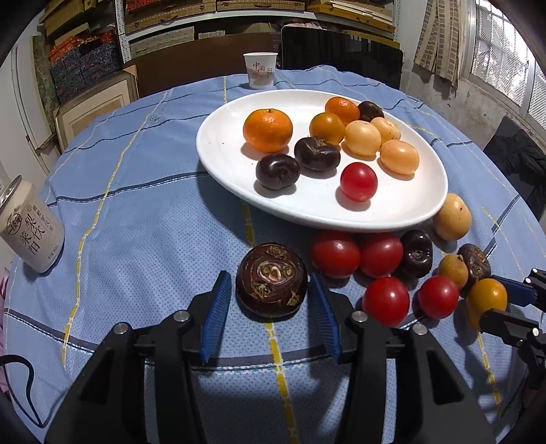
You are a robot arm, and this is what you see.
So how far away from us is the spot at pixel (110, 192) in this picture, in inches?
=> It's about 7.2 inches away.
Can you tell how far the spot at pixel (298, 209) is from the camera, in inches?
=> I'd say 5.9 inches.
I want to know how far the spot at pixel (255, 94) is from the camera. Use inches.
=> About 9.6 inches from the camera.
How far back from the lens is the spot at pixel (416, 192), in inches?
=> Somewhere near 6.4 inches.
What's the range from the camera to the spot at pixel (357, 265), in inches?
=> 4.6 inches.
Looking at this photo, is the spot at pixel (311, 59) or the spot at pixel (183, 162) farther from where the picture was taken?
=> The spot at pixel (311, 59) is further away.
